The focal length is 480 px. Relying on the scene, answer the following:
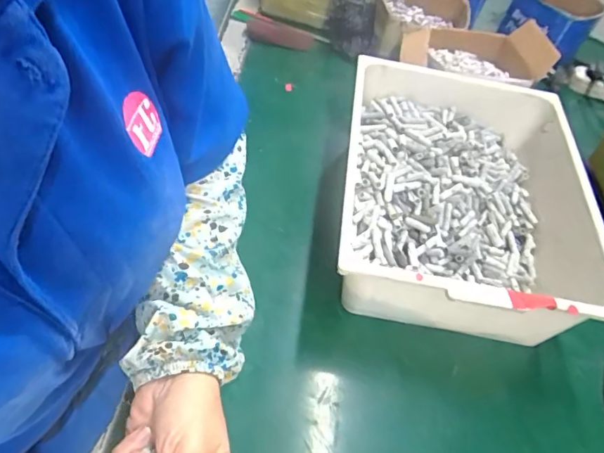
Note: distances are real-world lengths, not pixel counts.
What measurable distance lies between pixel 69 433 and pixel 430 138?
19.79 inches

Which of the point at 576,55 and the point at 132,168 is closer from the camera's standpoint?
the point at 132,168

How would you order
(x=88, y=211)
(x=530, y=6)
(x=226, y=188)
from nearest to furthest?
(x=88, y=211)
(x=226, y=188)
(x=530, y=6)

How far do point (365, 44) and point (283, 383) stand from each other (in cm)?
63.1

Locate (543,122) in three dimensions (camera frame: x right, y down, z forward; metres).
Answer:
(0.338, -0.145, 0.675)

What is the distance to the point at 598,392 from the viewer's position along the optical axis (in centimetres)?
51.4

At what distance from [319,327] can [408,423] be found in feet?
0.444

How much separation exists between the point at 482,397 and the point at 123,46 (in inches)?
18.43

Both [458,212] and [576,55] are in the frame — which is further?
[576,55]

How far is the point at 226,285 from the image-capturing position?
337 millimetres

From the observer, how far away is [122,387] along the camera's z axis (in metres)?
0.403

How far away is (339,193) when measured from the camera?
649 mm

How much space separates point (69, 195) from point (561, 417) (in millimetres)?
516

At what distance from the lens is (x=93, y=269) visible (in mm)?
232

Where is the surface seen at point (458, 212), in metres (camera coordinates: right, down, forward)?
(0.192, -0.017, 0.591)

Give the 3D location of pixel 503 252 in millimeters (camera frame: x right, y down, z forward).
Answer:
(250, 32, 599)

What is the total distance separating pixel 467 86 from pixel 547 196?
223 millimetres

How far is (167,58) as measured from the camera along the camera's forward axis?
0.847 ft

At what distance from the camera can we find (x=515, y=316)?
0.456 meters

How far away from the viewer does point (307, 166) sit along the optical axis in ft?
2.318

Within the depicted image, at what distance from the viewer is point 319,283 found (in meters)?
0.574

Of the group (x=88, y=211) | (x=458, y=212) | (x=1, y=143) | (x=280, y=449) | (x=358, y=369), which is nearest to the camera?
(x=1, y=143)

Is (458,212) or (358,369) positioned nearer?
(358,369)
